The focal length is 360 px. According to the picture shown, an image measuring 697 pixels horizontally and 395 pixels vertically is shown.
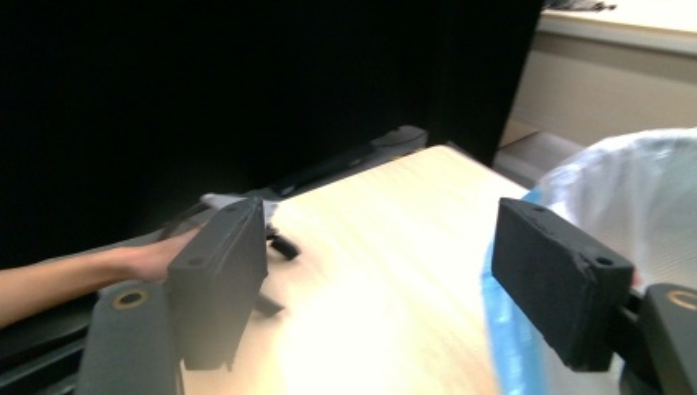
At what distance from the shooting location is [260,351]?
1.323ft

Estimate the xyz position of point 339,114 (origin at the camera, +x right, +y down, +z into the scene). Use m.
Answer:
(-0.039, -0.385, 1.666)

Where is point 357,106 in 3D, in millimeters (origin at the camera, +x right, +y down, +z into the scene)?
(46, -430, 1694)

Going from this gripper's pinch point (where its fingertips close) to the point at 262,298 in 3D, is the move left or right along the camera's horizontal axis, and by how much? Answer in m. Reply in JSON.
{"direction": "left", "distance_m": 0.111}

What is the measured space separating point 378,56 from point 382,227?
1.244 metres

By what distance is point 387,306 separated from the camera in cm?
44.6

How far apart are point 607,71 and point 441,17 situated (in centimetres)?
70.8

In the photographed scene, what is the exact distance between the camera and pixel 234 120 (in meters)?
1.391

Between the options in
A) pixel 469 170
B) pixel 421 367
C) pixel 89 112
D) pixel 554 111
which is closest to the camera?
pixel 421 367

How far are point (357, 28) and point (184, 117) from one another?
774 mm

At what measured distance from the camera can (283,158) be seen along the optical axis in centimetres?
161.8

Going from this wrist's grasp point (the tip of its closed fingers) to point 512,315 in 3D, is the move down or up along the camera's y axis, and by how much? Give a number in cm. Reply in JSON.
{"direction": "down", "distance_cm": 4.6}

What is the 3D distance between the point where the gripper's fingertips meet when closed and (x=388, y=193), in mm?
534

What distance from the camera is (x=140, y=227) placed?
139.9 cm

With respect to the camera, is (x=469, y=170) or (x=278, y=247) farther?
(x=469, y=170)

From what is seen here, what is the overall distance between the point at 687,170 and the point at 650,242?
0.051 m

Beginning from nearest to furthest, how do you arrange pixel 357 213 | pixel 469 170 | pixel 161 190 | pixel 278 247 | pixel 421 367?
pixel 421 367, pixel 278 247, pixel 357 213, pixel 469 170, pixel 161 190

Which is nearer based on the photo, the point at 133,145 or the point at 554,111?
the point at 133,145

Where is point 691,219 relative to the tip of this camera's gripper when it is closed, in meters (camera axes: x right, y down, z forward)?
(0.206, 0.008, 0.110)

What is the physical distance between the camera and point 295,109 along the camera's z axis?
1518mm

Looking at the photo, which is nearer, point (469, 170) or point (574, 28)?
point (469, 170)

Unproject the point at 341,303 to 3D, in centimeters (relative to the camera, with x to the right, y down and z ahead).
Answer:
(-0.9, 13.5, 45.2)

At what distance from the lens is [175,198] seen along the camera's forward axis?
141.8 cm

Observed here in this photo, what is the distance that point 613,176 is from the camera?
207 millimetres

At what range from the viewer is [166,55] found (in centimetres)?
113.8

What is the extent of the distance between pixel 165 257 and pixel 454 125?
5.260 feet

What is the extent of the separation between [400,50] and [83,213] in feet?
4.734
